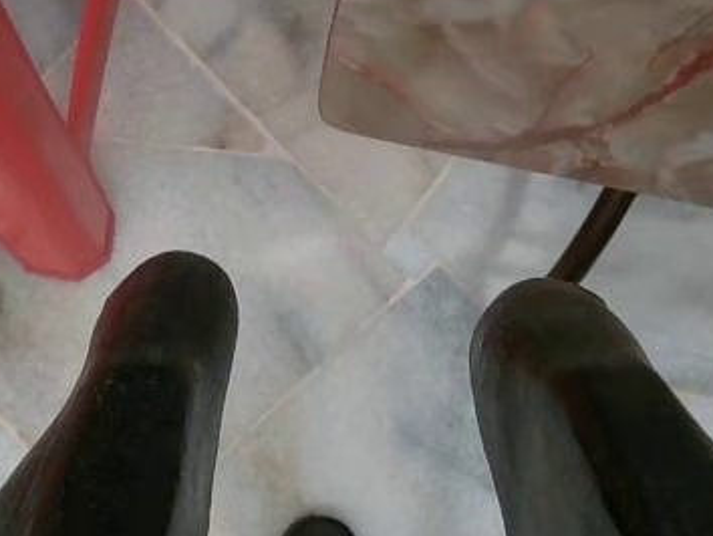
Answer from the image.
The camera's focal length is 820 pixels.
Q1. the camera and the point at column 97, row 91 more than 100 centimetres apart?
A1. No

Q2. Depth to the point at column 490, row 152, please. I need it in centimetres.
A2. 43.6 centimetres

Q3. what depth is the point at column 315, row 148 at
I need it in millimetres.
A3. 704 millimetres

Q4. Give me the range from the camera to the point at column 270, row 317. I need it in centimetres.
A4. 66.7 centimetres

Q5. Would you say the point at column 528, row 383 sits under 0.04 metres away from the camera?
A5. No

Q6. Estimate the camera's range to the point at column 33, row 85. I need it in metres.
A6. 0.462 metres

